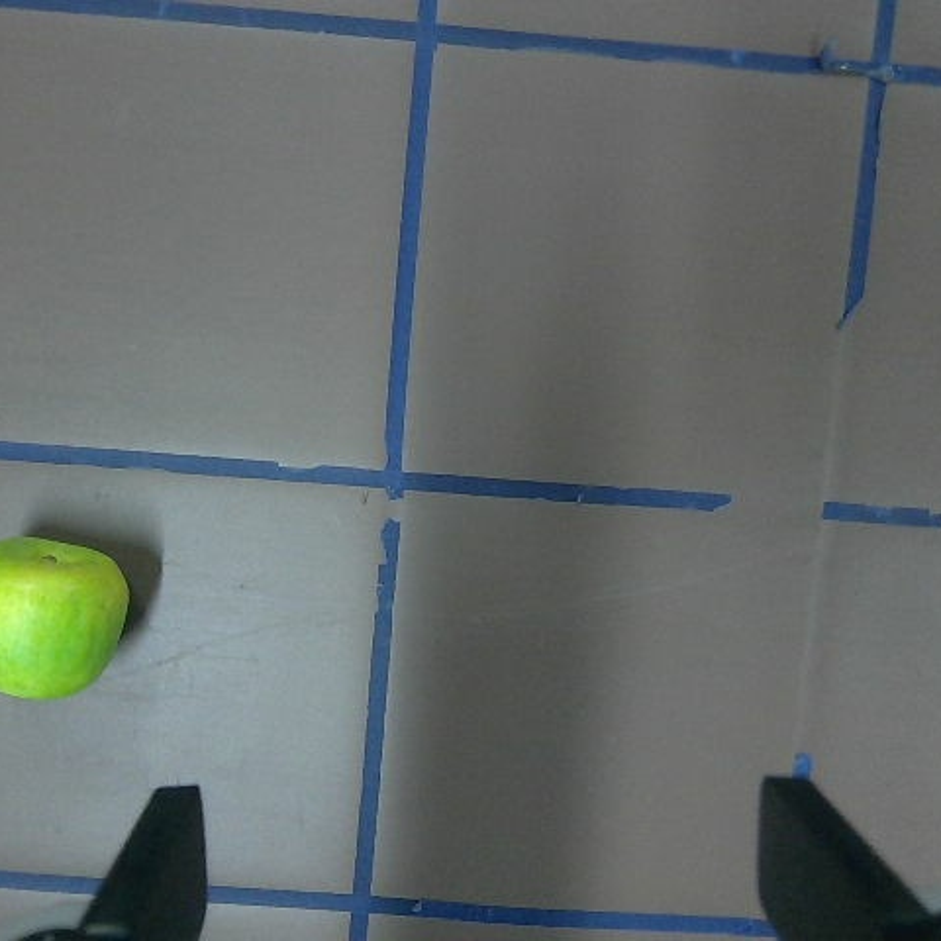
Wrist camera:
### how much distance between gripper fingers and the green apple located at (40, 618)
In cm, please. Format: JSON
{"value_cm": 32.8}

